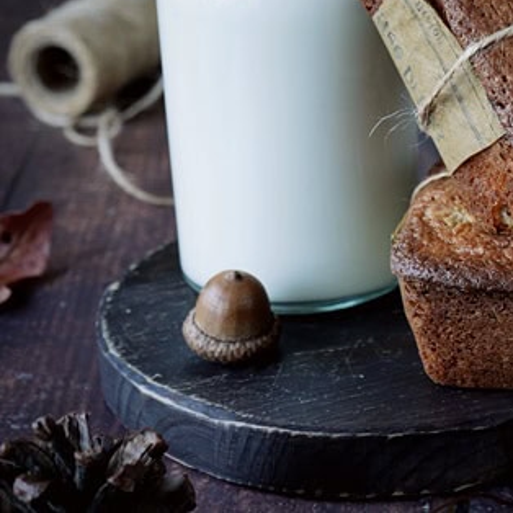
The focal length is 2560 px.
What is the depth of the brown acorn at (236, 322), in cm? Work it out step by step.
Edge pixels: (182, 322), (278, 322)
Actual span: about 2.5 cm
Span in the image = 278 - 182 = 96 px
Distance = focal length * actual span / span in the image = 2560 * 2.5 / 96 = 66.7 cm
